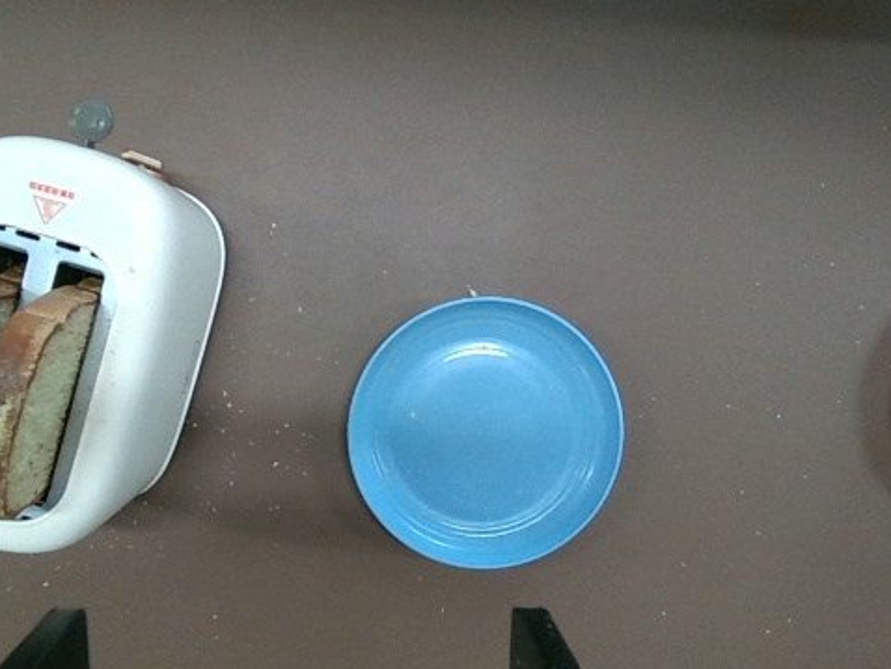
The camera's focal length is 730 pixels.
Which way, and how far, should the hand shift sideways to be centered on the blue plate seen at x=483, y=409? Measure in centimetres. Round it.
Should be 11 centimetres right.
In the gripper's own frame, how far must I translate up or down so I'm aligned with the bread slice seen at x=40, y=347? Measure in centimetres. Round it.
You'd move 5 centimetres up.
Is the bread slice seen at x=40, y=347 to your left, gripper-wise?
Yes
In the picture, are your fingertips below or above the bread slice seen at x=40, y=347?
In the picture, the fingertips are below the bread slice seen at x=40, y=347.
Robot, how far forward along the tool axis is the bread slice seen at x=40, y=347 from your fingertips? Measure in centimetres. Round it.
Approximately 15 centimetres.
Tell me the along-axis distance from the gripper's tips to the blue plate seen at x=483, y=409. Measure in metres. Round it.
Close to 0.37 metres.
